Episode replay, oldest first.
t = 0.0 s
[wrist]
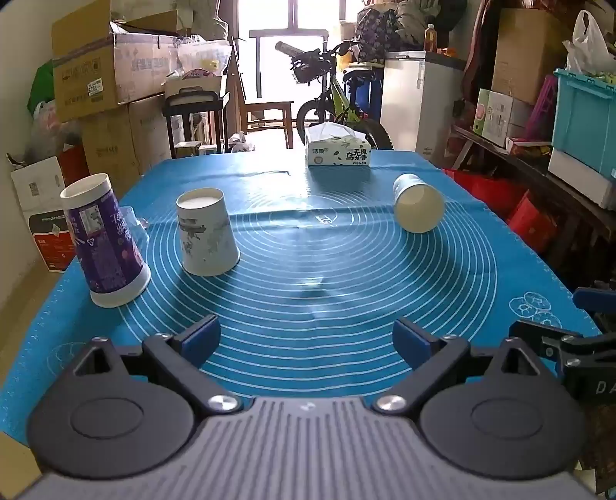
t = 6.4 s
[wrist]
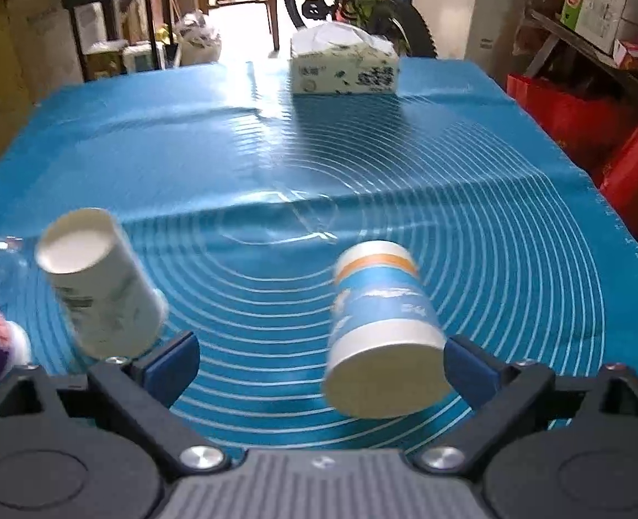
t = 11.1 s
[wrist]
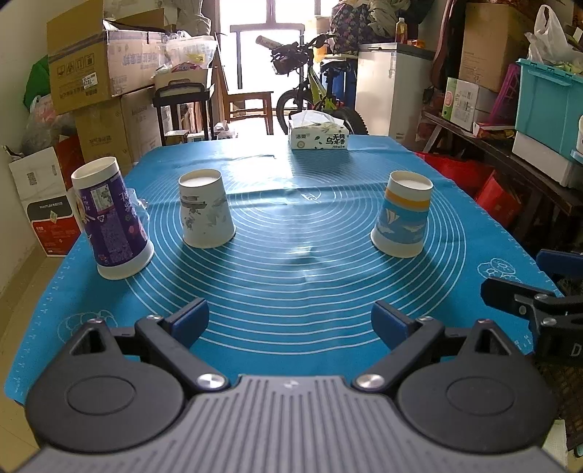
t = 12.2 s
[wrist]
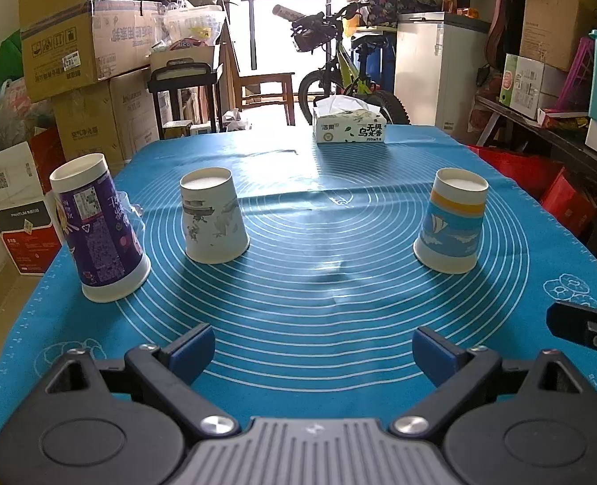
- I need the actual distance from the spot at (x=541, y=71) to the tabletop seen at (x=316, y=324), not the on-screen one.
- Around 44.4 inches, point to point.
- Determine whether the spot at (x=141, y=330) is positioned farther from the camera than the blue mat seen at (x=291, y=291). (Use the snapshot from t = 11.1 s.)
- no
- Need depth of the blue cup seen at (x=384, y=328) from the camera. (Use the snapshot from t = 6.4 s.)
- 6.9 inches or so.
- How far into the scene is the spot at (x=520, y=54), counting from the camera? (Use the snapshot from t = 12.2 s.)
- Its depth is about 35.6 inches.
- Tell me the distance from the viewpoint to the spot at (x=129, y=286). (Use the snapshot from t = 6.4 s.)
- Depth: 8.6 inches.
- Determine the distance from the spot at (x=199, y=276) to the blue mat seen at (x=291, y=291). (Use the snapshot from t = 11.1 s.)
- They're about 3.9 inches apart.
